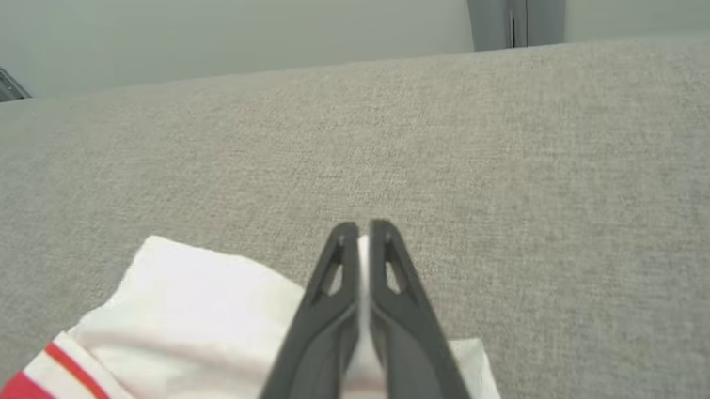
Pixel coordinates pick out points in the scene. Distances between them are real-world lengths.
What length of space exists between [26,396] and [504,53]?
247 mm

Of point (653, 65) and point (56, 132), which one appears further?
point (56, 132)

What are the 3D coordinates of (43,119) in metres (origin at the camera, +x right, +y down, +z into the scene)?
(-0.239, -0.061, 0.346)

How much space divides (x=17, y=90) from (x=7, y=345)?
1.00 meters

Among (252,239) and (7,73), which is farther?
(7,73)

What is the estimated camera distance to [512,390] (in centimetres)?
12.7

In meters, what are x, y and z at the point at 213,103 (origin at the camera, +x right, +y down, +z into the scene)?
(-0.088, -0.059, 0.284)

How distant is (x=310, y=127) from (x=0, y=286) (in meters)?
0.17

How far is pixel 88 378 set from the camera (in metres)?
0.14

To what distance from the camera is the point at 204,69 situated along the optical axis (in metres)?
0.78

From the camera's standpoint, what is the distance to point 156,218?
217mm

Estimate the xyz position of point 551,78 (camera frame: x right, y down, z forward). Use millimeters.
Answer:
(90, -56, 213)

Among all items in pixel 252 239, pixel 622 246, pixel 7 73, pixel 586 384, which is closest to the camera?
pixel 586 384

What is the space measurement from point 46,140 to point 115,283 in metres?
0.18

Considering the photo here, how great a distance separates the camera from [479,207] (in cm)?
17.0

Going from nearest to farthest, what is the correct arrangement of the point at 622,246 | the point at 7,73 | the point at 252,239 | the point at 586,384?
the point at 586,384 < the point at 622,246 < the point at 252,239 < the point at 7,73

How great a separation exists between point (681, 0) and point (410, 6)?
30.1cm

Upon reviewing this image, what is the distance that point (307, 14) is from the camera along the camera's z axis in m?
0.65

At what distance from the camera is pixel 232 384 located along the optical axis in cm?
13.2

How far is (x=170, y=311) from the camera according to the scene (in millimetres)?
147

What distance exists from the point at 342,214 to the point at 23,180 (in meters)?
0.23

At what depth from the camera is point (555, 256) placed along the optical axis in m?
0.15

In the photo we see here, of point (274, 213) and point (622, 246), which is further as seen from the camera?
point (274, 213)
